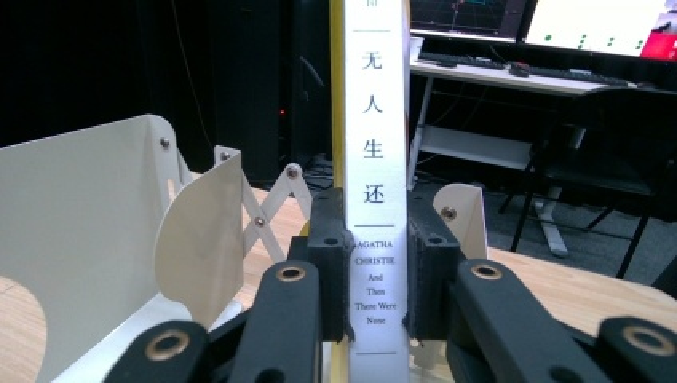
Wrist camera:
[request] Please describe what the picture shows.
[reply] A black gripper holds a book upright by its spine in front of a white expandable rack on a wooden surface, with a desk, monitors and a dark chair in the background.
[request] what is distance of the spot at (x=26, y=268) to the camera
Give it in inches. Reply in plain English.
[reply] Estimated at 8.6 inches.
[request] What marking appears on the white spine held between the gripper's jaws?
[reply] It bears dark printed text in Chinese and English.
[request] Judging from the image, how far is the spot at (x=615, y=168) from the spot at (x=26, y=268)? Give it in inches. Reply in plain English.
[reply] ~73.3 inches
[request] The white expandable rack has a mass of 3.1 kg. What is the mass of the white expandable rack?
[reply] 3.1 kg
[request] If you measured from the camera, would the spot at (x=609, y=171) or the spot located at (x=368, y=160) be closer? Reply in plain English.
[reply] Should be the spot located at (x=368, y=160).
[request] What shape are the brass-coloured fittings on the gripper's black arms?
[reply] Round and ring-shaped
